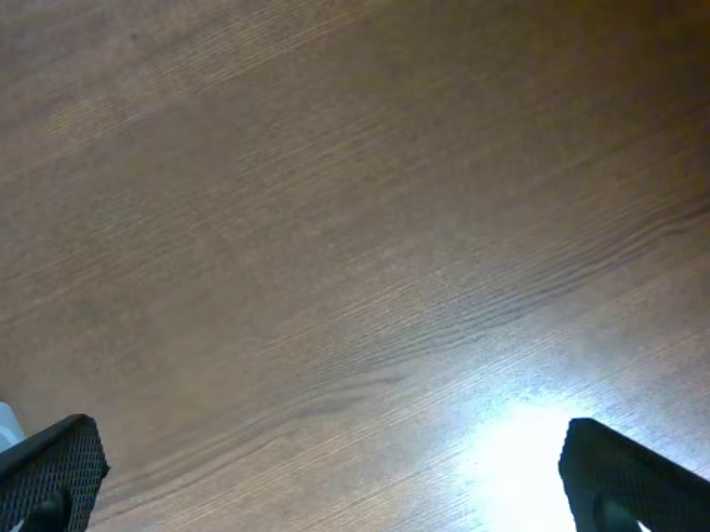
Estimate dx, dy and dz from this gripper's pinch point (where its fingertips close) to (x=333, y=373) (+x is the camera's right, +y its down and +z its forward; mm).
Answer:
(-12, 50, 284)

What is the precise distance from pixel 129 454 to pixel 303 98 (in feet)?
1.017

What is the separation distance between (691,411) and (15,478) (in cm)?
48.8

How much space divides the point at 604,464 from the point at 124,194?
1.202 feet

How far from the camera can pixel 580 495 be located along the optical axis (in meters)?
0.091

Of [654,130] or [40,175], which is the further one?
[654,130]

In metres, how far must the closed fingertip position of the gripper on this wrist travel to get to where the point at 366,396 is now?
0.296

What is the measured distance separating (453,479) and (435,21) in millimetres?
372

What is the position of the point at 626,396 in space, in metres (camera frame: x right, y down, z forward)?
(0.224, 0.108, 0.408)

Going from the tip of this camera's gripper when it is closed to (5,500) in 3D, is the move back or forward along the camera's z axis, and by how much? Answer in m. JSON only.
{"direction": "back", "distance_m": 0.030}

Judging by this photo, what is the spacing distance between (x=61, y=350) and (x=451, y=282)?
1.015 ft

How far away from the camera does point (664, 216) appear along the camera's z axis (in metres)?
0.414

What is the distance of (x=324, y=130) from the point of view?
38.1 cm

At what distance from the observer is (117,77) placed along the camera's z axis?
362 mm

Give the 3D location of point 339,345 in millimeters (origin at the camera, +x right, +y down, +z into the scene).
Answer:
(-13, 62, 380)

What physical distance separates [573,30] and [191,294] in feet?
1.250

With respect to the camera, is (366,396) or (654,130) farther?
(654,130)

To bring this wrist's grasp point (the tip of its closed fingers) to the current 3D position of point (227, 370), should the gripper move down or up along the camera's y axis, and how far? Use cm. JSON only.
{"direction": "down", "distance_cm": 4.7}

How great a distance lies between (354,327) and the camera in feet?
1.252

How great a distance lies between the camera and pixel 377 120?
38.6 cm

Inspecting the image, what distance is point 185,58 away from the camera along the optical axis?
1.210 feet

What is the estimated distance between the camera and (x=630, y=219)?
411 mm

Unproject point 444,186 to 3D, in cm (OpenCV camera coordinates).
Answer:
(7.2, -6.4, 39.2)

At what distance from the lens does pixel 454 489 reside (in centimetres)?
39.0
